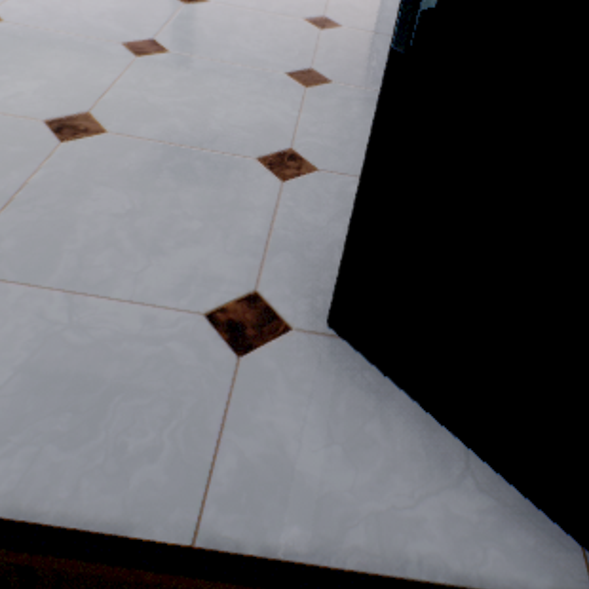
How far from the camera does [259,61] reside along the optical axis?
270 centimetres

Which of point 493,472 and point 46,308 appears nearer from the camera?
point 493,472

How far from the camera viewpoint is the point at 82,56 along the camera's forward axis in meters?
2.50

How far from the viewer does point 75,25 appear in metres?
2.71

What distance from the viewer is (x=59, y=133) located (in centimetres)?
207

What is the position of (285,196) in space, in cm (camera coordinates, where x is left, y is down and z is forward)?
(3, -33, 198)

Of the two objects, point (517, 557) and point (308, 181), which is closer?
point (517, 557)

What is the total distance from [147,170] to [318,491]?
1172 mm

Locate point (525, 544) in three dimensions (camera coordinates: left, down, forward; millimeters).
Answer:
(-457, 475, 1279)

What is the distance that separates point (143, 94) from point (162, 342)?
4.11 feet

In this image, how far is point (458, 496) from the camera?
1331 millimetres

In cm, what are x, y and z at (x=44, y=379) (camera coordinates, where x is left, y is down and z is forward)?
(53, 17, 141)

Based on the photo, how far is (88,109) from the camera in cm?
221

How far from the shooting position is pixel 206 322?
1.57m

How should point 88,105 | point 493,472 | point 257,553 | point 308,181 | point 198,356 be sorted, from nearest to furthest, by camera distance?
point 257,553
point 493,472
point 198,356
point 308,181
point 88,105

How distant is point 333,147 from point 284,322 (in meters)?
0.91

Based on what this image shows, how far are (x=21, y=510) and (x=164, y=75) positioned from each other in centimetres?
181

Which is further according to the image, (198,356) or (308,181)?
(308,181)

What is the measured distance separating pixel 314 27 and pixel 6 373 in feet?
8.02

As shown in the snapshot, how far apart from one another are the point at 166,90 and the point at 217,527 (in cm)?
173

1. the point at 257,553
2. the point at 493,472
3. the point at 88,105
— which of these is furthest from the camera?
the point at 88,105

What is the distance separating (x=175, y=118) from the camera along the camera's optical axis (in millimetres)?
2238

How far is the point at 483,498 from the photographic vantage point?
1334mm
